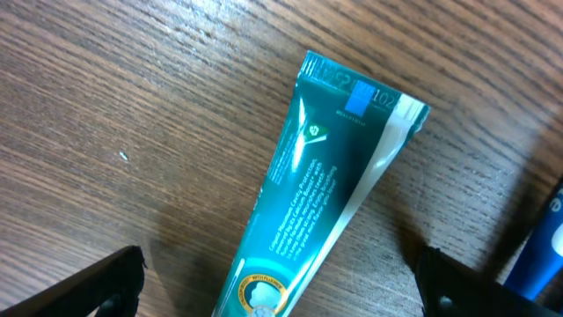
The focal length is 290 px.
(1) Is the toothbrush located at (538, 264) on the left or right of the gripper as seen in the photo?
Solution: For alignment with the toothbrush located at (538, 264), the direction of travel is right.
